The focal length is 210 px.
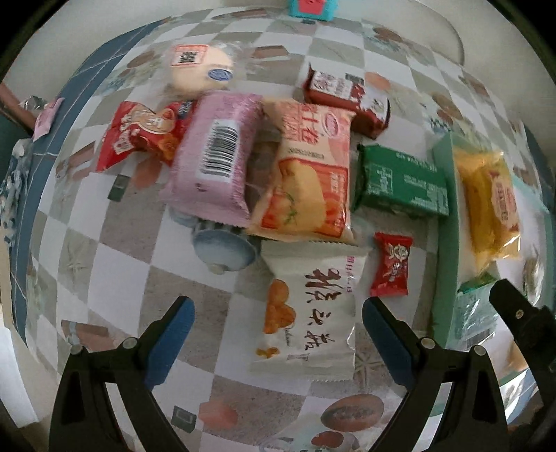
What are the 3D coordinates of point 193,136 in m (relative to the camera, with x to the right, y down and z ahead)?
(-0.051, -0.062, 0.112)

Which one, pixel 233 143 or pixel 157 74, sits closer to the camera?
pixel 233 143

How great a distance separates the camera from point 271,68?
6.55 inches

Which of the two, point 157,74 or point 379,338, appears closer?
point 379,338

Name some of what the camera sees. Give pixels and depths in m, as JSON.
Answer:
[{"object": "pink packet", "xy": [215, 156], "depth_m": 0.110}, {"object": "green box", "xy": [403, 181], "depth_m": 0.119}, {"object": "round bun", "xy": [197, 70], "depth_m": 0.125}, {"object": "white snack packet", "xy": [312, 313], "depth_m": 0.112}, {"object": "orange packet", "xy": [306, 177], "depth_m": 0.110}, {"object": "red box", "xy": [347, 101], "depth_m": 0.129}]

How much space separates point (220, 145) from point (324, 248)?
0.275 ft

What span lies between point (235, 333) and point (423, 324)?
14.0 cm

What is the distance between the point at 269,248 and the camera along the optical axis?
0.13m

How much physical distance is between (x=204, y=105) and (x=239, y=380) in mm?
190

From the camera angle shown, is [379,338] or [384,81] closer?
[379,338]

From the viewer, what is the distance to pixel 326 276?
114 millimetres

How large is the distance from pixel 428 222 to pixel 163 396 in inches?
10.02

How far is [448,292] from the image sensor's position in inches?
4.28

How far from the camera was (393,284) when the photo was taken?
12.3cm

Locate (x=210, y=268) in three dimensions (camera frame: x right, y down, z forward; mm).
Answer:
(-45, 20, 136)

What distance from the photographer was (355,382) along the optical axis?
121 mm

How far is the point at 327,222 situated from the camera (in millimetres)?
116

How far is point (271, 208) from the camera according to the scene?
0.12 metres
